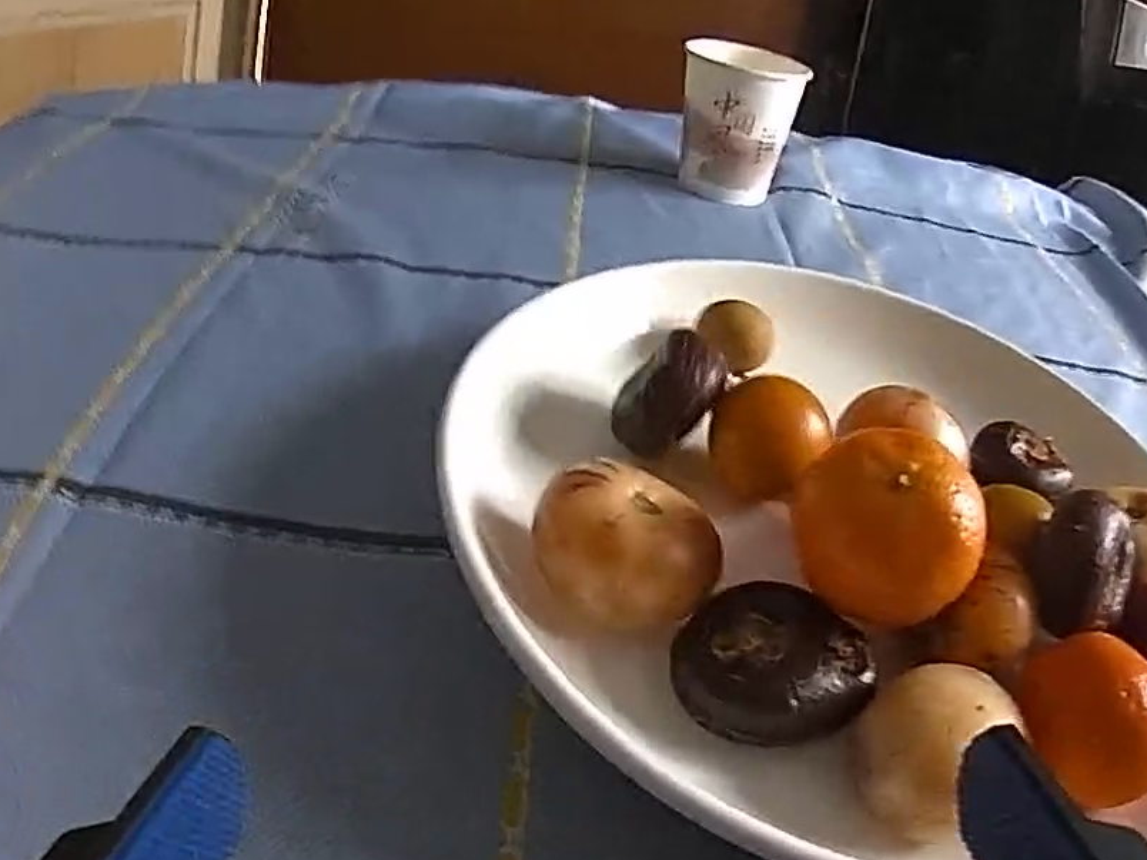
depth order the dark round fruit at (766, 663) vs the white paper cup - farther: The white paper cup
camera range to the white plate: 10 inches
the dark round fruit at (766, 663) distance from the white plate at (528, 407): 4 inches
